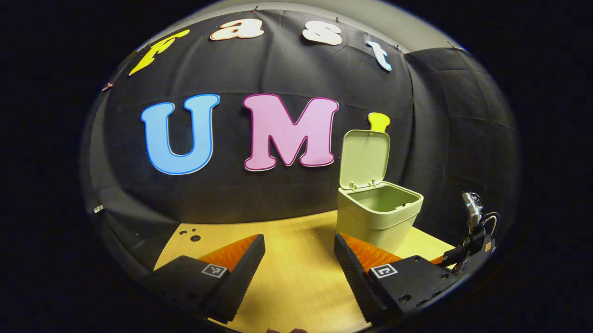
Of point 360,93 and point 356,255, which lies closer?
point 356,255

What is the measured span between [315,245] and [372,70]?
94.3 cm

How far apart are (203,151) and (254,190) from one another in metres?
0.26

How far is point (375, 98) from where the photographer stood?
0.56 meters

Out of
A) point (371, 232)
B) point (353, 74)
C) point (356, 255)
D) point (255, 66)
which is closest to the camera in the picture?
point (356, 255)

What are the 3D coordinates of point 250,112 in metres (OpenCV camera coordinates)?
(-0.157, -0.223, 0.443)

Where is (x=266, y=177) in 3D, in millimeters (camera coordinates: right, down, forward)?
(-118, 30, 551)

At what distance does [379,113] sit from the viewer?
1.971 ft

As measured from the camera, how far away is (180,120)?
1.179ft

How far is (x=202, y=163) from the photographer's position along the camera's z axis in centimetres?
44.2

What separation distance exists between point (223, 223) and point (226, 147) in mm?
399

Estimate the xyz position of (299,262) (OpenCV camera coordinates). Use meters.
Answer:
(0.007, 0.346, 0.409)

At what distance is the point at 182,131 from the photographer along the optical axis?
1.232 feet

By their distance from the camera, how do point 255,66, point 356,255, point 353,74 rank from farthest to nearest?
1. point 353,74
2. point 255,66
3. point 356,255

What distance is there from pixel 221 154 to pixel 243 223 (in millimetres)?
369

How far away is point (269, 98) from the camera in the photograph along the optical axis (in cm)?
44.5

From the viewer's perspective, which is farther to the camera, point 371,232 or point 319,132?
point 319,132

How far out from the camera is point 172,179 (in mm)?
420

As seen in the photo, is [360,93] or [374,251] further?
[360,93]

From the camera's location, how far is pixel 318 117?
1.707ft

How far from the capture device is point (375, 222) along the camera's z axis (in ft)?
0.84

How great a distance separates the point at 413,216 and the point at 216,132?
2.133ft

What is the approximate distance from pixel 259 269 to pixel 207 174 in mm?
416
